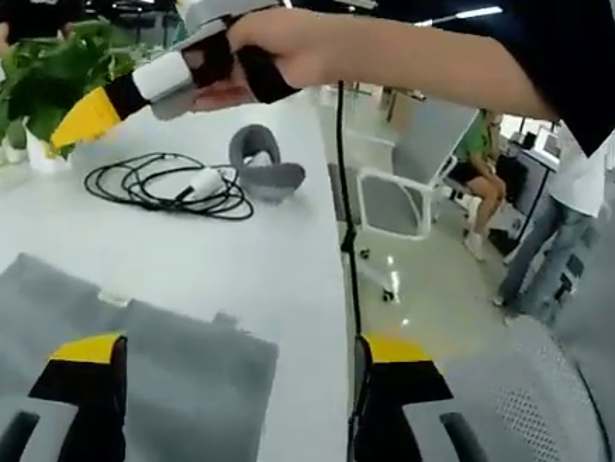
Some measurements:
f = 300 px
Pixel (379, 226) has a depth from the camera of 1147 millimeters.
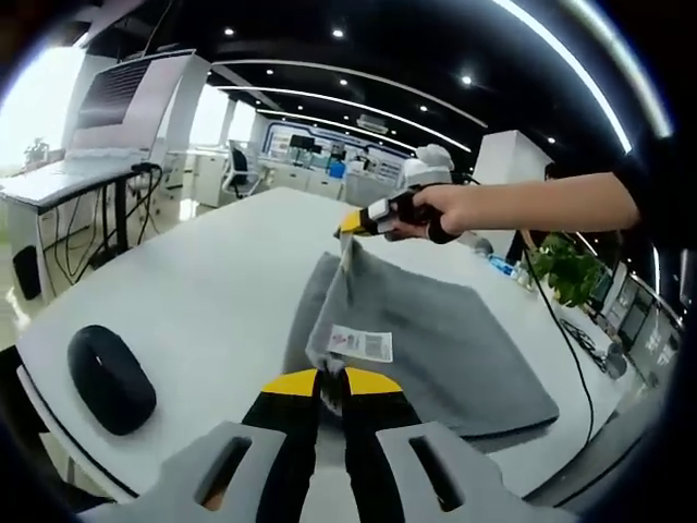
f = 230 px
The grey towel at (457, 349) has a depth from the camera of 276 millimeters.
